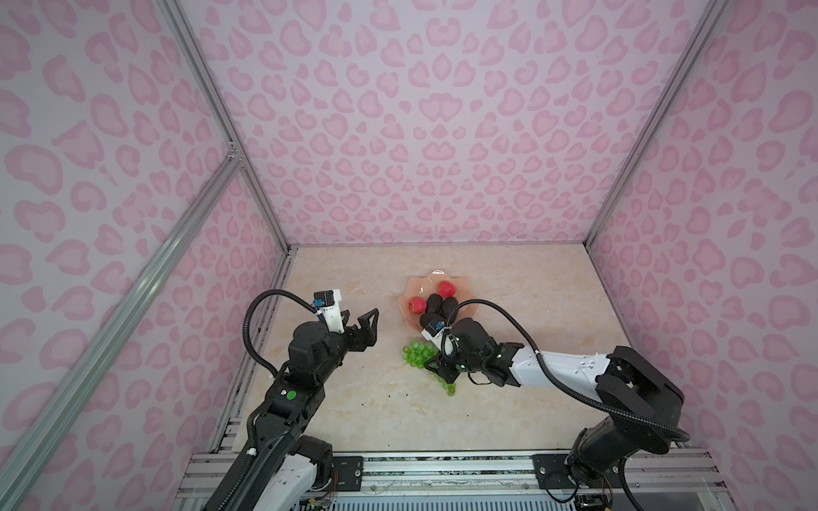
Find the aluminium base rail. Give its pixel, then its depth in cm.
(346, 481), 73.4 cm
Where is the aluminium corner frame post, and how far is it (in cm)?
(180, 26), 71.3 cm
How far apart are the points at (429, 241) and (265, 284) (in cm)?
62.9
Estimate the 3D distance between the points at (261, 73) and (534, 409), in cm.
112.5
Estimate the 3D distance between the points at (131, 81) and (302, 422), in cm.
73.5
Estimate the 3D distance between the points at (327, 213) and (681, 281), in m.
1.10
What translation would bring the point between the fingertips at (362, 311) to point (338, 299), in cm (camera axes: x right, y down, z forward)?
-3.2, -3.7, -9.3
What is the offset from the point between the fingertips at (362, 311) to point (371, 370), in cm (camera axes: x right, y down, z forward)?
-0.3, 19.0, 16.6
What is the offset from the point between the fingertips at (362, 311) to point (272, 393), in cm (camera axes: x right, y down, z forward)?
-11.1, 11.1, -21.6
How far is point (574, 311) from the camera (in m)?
1.04
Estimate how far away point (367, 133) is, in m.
0.94
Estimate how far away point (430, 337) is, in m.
0.78
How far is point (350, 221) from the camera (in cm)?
118.2
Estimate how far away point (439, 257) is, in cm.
119.6
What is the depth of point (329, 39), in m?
0.77
